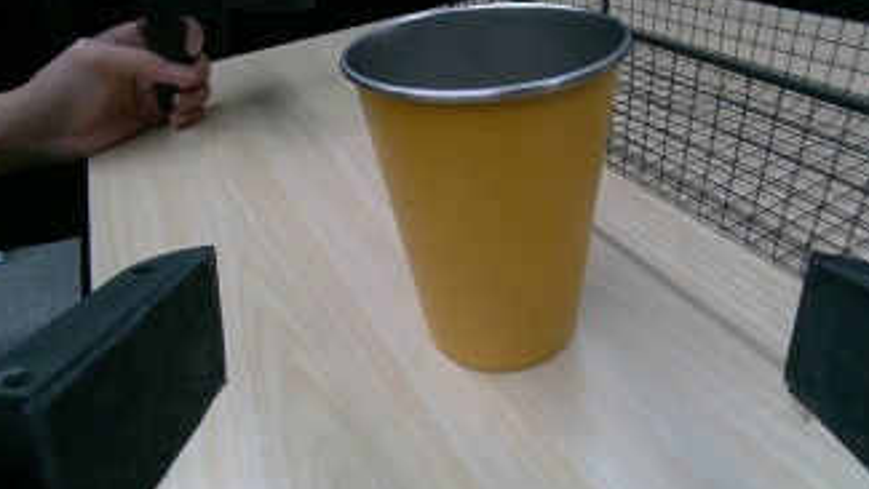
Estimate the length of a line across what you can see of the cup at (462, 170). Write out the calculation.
Physical size ~ 11.8 cm
Endpoints: (430, 327), (496, 5)
Size in pixels = sqrt((496 - 430)**2 + (327 - 5)**2) = 329 px
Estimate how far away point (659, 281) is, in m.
0.244
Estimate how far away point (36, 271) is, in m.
1.501
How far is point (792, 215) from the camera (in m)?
0.271
